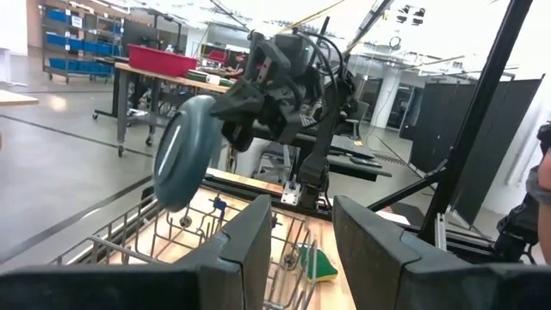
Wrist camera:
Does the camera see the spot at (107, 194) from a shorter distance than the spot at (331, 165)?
nope

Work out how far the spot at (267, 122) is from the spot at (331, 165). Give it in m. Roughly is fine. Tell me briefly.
roughly 0.9 m

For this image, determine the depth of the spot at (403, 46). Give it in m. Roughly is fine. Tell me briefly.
4.4 m or so.

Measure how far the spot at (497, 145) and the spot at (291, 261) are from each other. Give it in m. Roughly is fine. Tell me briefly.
Close to 3.3 m.

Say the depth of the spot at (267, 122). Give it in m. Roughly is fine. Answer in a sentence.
The camera is 0.5 m from the spot at (267, 122).

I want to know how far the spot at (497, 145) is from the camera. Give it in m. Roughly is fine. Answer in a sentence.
Its depth is about 2.9 m.

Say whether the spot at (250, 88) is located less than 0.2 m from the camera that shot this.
nope

